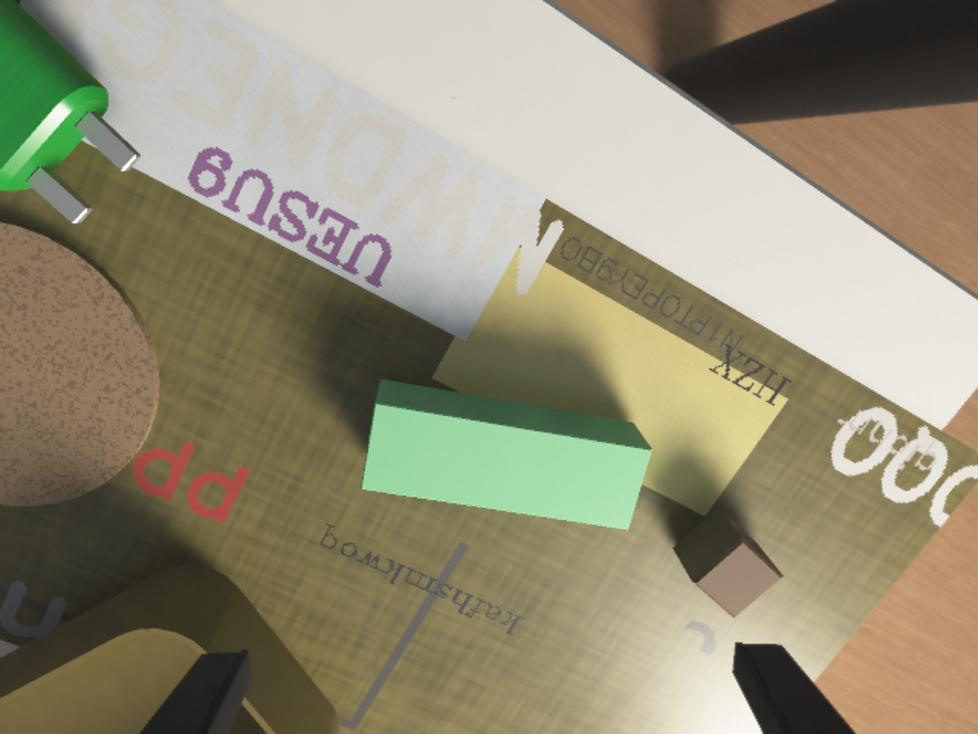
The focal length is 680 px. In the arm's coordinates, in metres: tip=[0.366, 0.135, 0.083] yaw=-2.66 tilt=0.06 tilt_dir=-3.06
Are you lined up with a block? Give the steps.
Block: pixel (503, 454)
Going straight down, the gripper lands at: (470, 439)
Error right in the image ≈ 0.011 m
Error up in the image ≈ -0.006 m
Image right, in the arm's axes = (cos(yaw), sin(yaw)) = (cos(-2.66), sin(-2.66)) = (-0.886, -0.463)
Image up, in the arm's axes = (-sin(yaw), cos(yaw)) = (0.463, -0.886)
Move = error right × image right + error up × image up = 0.011 × (-0.886, -0.463) + (-0.006) × (0.463, -0.886) = (-0.013, 0.000) m
Goal = tip + move = (0.366, 0.135) + (-0.013, 0.000) = (0.353, 0.135) m
Length of the move = √((-0.013)² + 0.000²) = 0.013 m
Lined up (within 0.02 m)? 0.013 < 0.02, so yes
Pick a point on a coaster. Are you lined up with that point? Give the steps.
Coaster: pixel (68, 370)
Going straight down, the gripper lands at: (470, 439)
Error right in the image ≈ -0.131 m
Error up in the image ≈ 0.022 m
Image right, in the arm's axes = (cos(yaw), sin(yaw)) = (cos(-2.66), sin(-2.66)) = (-0.886, -0.463)
Image up, in the arm's axes = (-sin(yaw), cos(yaw)) = (0.463, -0.886)
Move = error right × image right + error up × image up = -0.131 × (-0.886, -0.463) + 0.022 × (0.463, -0.886) = (0.126, 0.041) m
Goal = tip + move = (0.366, 0.135) + (0.126, 0.041) = (0.492, 0.176) m
Length of the move = √(0.126² + 0.041²) = 0.133 m
Lined up (within 0.02 m)? 0.133 ≥ 0.02, so no
